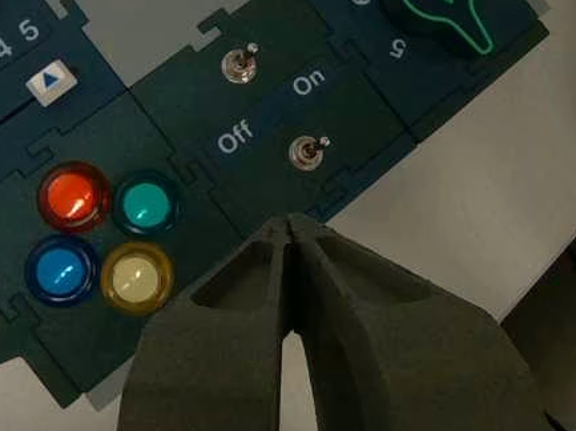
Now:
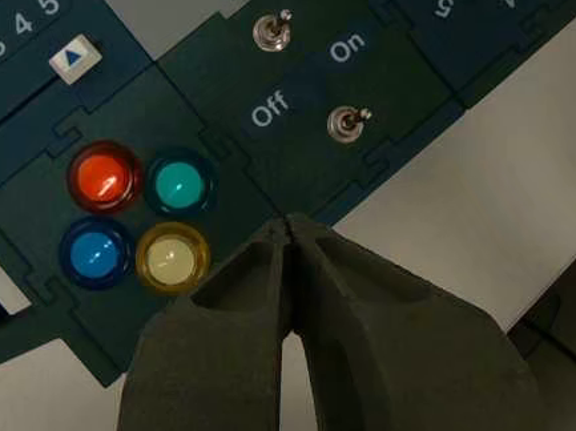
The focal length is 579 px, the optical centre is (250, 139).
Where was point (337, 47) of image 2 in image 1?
[299, 81]
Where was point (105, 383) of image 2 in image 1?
[64, 404]
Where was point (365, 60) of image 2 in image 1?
[325, 94]
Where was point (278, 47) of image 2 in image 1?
[245, 79]
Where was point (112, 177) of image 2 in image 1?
[81, 197]
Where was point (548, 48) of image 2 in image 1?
[495, 96]
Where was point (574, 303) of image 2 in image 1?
[527, 348]
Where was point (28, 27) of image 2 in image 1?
[8, 51]
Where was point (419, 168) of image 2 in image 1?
[377, 204]
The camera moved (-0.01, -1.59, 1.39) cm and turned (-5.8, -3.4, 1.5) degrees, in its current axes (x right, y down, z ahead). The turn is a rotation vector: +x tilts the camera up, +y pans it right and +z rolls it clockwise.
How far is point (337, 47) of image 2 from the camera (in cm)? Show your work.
Match in image 1: (299, 81)
Lens distortion: small
Without the rotation = (299, 81) rotated by (5.8, 3.4, -1.5) degrees = (333, 19)
Disparity in y = 19 - 47 = -28 px
Pixels from centre = 19 - 139 = -120 px
Depth = (focal length × move down - pixels from centre × move ahead) / disparity = (579 × (-1.59) - (-120) × 1.39) / (-28) = (-920.61 - (-166.8)) / (-28) = -753.81 / (-28) = 26.9 cm
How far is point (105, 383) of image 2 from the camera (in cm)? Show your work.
Match in image 1: (64, 404)
Lens distortion: small
Without the rotation = (64, 404) rotated by (5.8, 3.4, -1.5) degrees = (114, 336)
Disparity in y = 336 - 383 = -47 px
Pixels from centre = 336 - 139 = 197 px
Depth = (focal length × move down - pixels from centre × move ahead) / disparity = (579 × (-1.59) - 197 × 1.39) / (-47) = (-920.61 - 273.83) / (-47) = -1194.44 / (-47) = 25.4 cm
